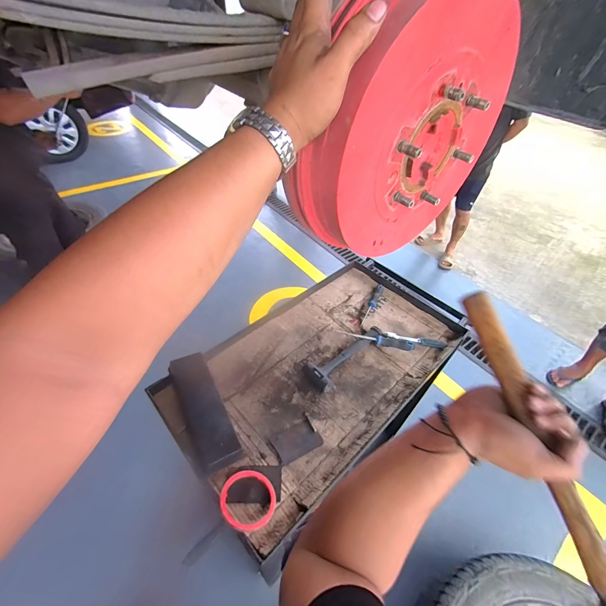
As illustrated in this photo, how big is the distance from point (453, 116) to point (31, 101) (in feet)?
4.666

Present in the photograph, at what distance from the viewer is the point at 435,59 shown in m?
0.314

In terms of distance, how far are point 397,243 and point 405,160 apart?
148 mm

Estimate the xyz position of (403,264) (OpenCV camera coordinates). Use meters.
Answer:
(0.905, -0.345, 2.811)

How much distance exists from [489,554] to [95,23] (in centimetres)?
162.9

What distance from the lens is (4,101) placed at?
3.479ft

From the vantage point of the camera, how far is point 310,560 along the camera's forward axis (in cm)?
35.2

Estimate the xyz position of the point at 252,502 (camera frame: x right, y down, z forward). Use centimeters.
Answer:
(-10.3, 40.8, 63.9)

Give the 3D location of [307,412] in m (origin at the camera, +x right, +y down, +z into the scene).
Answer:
(0.011, 0.276, 0.790)

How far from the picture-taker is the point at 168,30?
361mm

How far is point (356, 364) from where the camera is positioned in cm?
89.8

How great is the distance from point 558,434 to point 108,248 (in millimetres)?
427

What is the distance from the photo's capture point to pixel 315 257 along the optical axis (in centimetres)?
270.9

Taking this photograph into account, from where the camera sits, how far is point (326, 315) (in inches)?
40.01

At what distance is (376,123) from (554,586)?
1.372 metres

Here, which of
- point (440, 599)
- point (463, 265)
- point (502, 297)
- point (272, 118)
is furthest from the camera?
point (463, 265)

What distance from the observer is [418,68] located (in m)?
0.306

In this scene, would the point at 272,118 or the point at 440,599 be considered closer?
the point at 272,118

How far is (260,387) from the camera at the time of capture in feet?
2.714

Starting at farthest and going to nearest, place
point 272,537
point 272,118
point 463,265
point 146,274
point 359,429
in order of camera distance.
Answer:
1. point 463,265
2. point 359,429
3. point 272,537
4. point 272,118
5. point 146,274

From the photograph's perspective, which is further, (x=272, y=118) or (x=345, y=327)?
(x=345, y=327)

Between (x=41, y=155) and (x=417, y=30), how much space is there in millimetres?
1829

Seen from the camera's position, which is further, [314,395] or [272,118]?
[314,395]
